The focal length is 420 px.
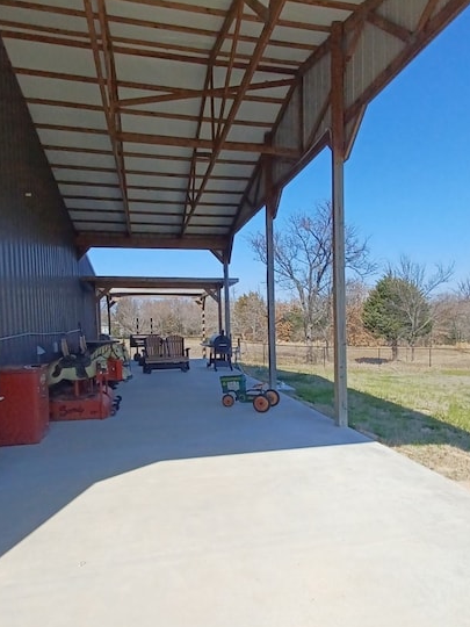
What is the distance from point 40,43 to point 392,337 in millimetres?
19620

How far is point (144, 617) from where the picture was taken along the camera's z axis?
75.2 inches

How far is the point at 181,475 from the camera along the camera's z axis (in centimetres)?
372

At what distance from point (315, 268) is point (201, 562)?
17793mm

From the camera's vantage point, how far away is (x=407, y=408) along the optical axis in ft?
24.0

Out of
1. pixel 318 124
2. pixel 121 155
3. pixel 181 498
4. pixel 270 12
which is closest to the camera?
pixel 181 498

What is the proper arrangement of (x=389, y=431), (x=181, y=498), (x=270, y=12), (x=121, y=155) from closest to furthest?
(x=181, y=498), (x=270, y=12), (x=389, y=431), (x=121, y=155)

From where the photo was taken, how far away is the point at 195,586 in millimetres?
2136

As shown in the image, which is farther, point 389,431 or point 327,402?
point 327,402

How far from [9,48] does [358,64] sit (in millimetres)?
5155

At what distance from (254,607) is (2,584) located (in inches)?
53.9

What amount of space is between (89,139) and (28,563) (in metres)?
8.37

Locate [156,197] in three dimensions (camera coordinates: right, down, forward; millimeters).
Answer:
(-2035, -2938, 10942)

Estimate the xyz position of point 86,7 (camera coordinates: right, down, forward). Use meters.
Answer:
(-1.54, -3.15, 4.52)

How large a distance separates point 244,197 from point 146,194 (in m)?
2.48

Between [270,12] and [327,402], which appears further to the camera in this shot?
[327,402]

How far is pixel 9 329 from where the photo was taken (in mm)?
6012

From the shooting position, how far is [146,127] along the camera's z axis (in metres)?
8.62

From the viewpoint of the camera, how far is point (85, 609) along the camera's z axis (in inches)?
77.4

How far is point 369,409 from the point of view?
7153 mm

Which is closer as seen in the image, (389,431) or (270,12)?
(270,12)

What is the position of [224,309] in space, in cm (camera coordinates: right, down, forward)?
(-36, -9, 1429)

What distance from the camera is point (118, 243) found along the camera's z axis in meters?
12.8
